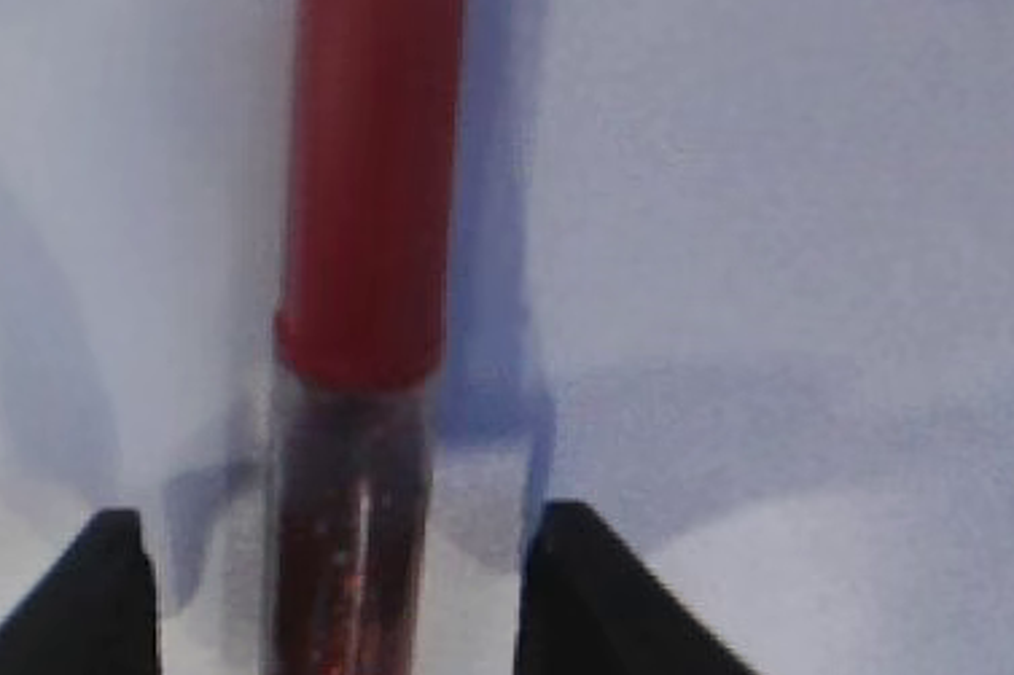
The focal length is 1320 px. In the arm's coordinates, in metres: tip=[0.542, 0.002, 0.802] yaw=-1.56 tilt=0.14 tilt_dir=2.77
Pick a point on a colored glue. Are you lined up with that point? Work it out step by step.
Colored glue: pixel (356, 482)
Going straight down, the gripper lands at: (331, 545)
Error right in the picture ≈ 0.002 m
Error up in the picture ≈ 0.012 m
Picture right, in the arm's axes = (cos(yaw), sin(yaw)) = (cos(-1.56), sin(-1.56)) = (0.011, -1.000)
Picture up, in the arm's axes = (-sin(yaw), cos(yaw)) = (1.000, 0.011)
Move = error right × picture right + error up × picture up = 0.002 × (0.011, -1.000) + 0.012 × (1.000, 0.011) = (0.012, -0.002) m
New position = tip + move = (0.542, 0.002) + (0.012, -0.002) = (0.554, 0.000) m
Distance to move = √(0.012² + (-0.002)²) = 0.012 m
Lined up (within 0.02 m)? 0.012 < 0.02, so yes
